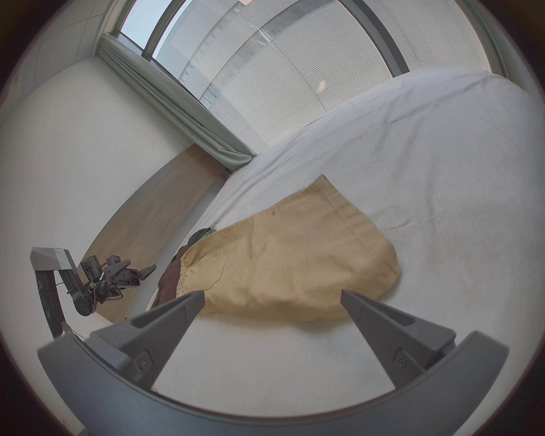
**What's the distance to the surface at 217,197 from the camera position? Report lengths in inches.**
40.8

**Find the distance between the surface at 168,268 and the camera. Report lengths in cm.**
50.2

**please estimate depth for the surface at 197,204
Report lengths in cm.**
108.3

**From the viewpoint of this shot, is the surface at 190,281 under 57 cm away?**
yes

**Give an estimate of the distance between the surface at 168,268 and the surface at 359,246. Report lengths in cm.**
64.8

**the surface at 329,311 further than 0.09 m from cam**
yes

